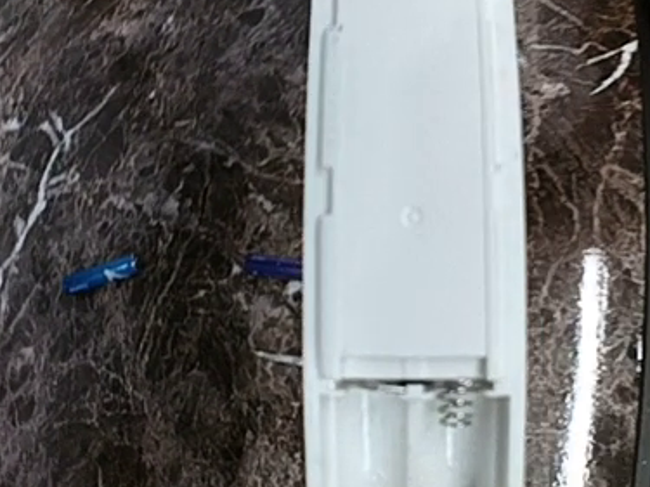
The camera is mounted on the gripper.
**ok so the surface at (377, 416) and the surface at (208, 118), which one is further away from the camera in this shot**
The surface at (208, 118)

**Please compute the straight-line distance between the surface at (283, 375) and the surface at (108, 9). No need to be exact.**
28 centimetres

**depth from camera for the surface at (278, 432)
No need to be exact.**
26 centimetres

